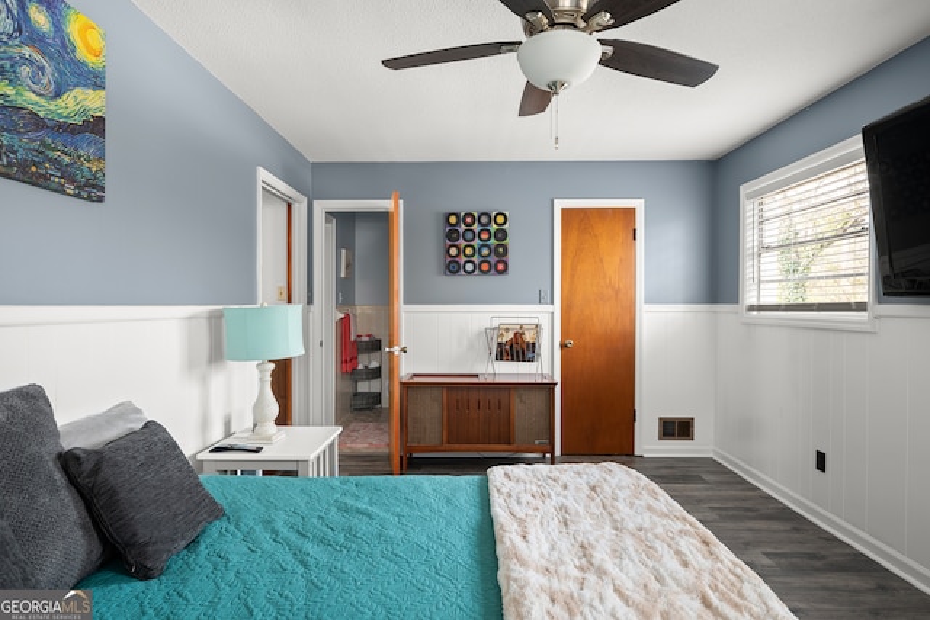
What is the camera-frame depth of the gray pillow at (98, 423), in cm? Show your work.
Edge pixels: (60, 444), (144, 412)
True span across the view ~ 28.3 cm
Span in pixels = sqrt((144 - 60)**2 + (444 - 412)**2) = 90 px
Focal length ~ 480 px
Distance from the camera = focal length * true span / span in pixels = 480 * 28.3 / 90 = 150.9 cm
